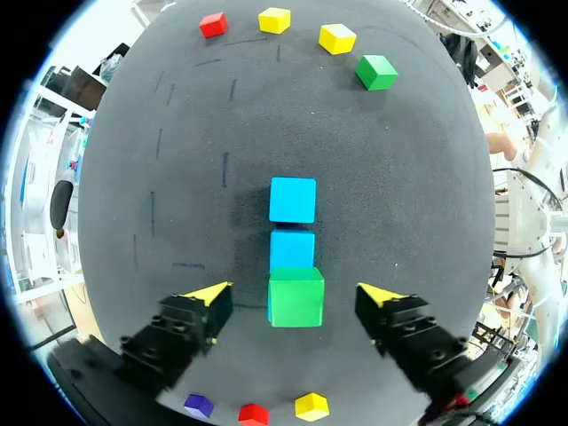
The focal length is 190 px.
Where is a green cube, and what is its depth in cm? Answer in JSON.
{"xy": [295, 287], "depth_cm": 9.6}
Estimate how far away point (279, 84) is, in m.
0.153
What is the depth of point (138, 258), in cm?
14.9
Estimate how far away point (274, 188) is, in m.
0.124
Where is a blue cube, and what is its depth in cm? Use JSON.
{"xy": [293, 194], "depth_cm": 12.4}
